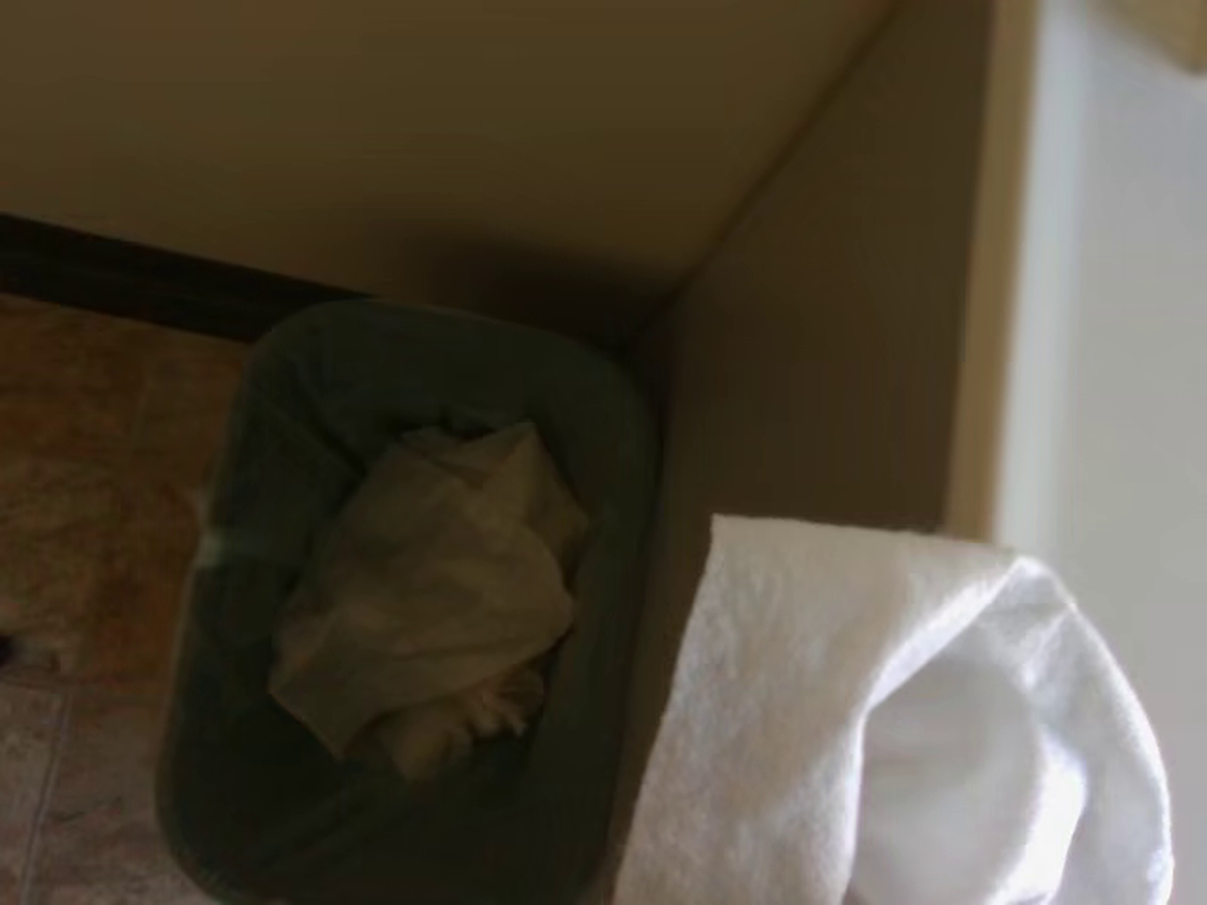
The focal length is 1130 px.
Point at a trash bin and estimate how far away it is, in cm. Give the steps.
Pixel: (606, 406)
Edge pixels: (191, 586), (632, 647)
Span in pixels = √((632 − 191)² + (647 − 586)²) = 445 px
Actual span ≈ 26.6 cm
Distance from the camera = focal length × actual span / span in pixels = 1130 × 26.6 / 445 = 67.5 cm
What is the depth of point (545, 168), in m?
0.617
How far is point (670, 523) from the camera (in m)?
0.663
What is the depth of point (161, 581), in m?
1.029
